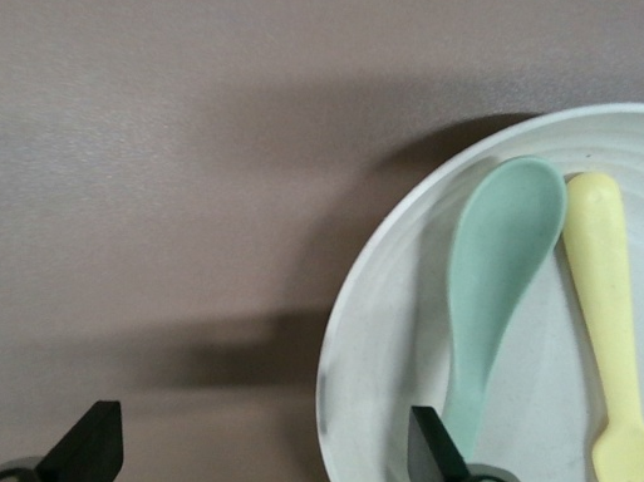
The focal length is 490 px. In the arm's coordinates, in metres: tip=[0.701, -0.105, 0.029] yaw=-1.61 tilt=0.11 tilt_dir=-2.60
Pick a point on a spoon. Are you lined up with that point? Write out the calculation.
Spoon: pixel (514, 212)
Going straight down, the gripper lands at: (266, 389)
Offset right in the picture ≈ 0.089 m
Offset up in the picture ≈ 0.072 m
Picture right, in the arm's axes = (cos(yaw), sin(yaw)) = (cos(-1.61), sin(-1.61)) = (-0.039, -0.999)
Picture up, in the arm's axes = (-sin(yaw), cos(yaw)) = (0.999, -0.039)
Move = offset right × picture right + offset up × picture up = 0.089 × (-0.039, -0.999) + 0.072 × (0.999, -0.039) = (0.068, -0.092) m
Target = tip + move = (0.701, -0.105) + (0.068, -0.092) = (0.769, -0.197) m
Length of the move = √(0.068² + (-0.092)²) = 0.114 m
Lined up (within 0.02 m)? 0.114 ≥ 0.02, so no
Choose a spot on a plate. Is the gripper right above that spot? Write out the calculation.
Plate: pixel (386, 350)
Going straight down, the gripper lands at: (266, 389)
Offset right in the picture ≈ 0.048 m
Offset up in the picture ≈ 0.016 m
Picture right, in the arm's axes = (cos(yaw), sin(yaw)) = (cos(-1.61), sin(-1.61)) = (-0.039, -0.999)
Picture up, in the arm's axes = (-sin(yaw), cos(yaw)) = (0.999, -0.039)
Move = offset right × picture right + offset up × picture up = 0.048 × (-0.039, -0.999) + 0.016 × (0.999, -0.039) = (0.014, -0.049) m
Target = tip + move = (0.701, -0.105) + (0.014, -0.049) = (0.715, -0.154) m
Length of the move = √(0.014² + (-0.049)²) = 0.051 m
Lined up (within 0.02 m)? 0.051 ≥ 0.02, so no
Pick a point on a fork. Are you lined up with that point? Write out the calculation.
Fork: pixel (595, 231)
Going straight down, the gripper lands at: (266, 389)
Offset right in the picture ≈ 0.124 m
Offset up in the picture ≈ 0.063 m
Picture right, in the arm's axes = (cos(yaw), sin(yaw)) = (cos(-1.61), sin(-1.61)) = (-0.039, -0.999)
Picture up, in the arm's axes = (-sin(yaw), cos(yaw)) = (0.999, -0.039)
Move = offset right × picture right + offset up × picture up = 0.124 × (-0.039, -0.999) + 0.063 × (0.999, -0.039) = (0.058, -0.126) m
Target = tip + move = (0.701, -0.105) + (0.058, -0.126) = (0.759, -0.231) m
Length of the move = √(0.058² + (-0.126)²) = 0.139 m
Lined up (within 0.02 m)? 0.139 ≥ 0.02, so no
